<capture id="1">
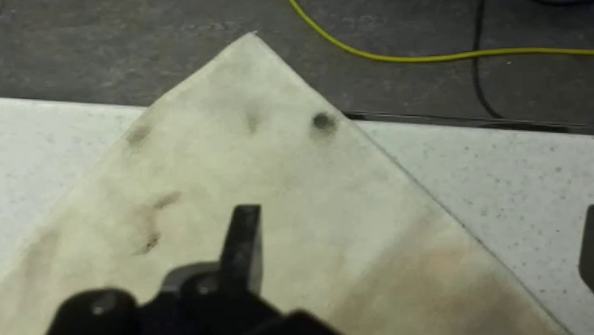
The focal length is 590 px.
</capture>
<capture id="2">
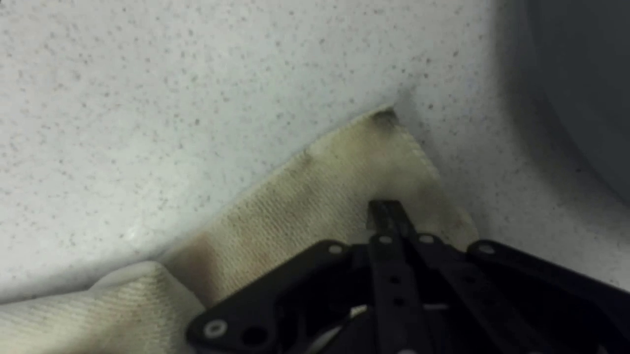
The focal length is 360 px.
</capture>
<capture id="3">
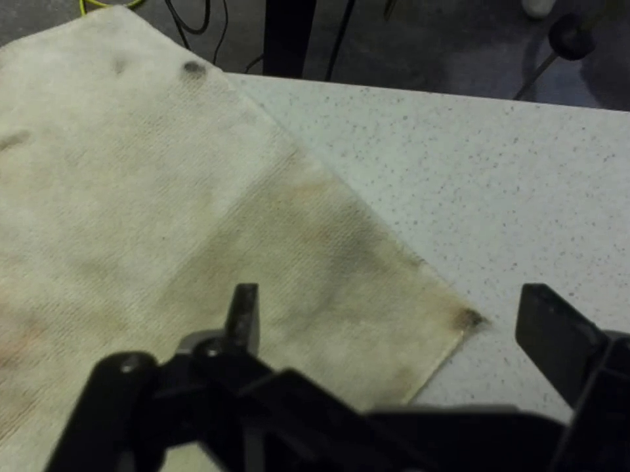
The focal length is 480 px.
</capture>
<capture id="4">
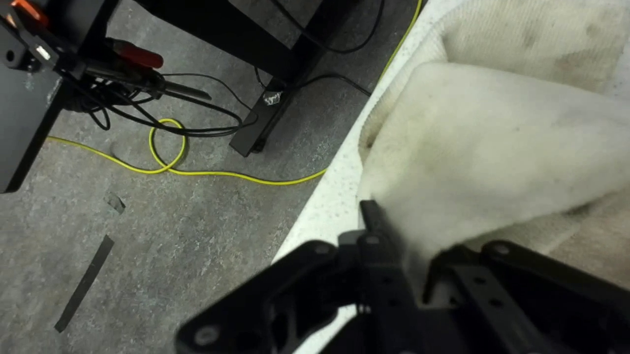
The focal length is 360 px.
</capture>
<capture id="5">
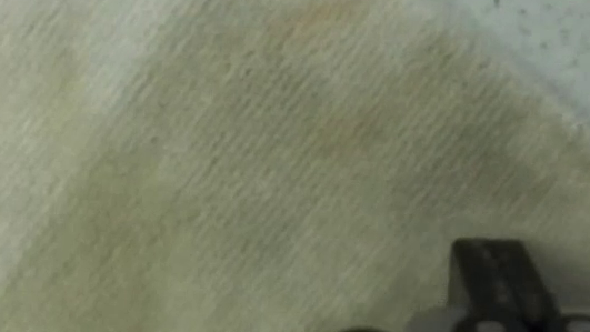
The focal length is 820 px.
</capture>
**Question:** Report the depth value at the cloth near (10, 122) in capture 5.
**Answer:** 6.7 inches

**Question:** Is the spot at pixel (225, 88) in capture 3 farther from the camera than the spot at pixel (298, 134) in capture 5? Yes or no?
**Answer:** yes

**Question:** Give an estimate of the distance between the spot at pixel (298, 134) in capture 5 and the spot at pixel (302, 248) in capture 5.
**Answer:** 0.9 inches

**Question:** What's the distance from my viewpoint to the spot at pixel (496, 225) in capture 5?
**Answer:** 6.6 inches

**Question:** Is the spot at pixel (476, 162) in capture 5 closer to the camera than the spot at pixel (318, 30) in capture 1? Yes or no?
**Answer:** yes

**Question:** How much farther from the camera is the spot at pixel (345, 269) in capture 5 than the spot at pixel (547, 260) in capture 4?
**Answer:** 2.2 inches

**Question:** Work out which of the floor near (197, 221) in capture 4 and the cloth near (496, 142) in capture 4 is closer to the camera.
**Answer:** the cloth

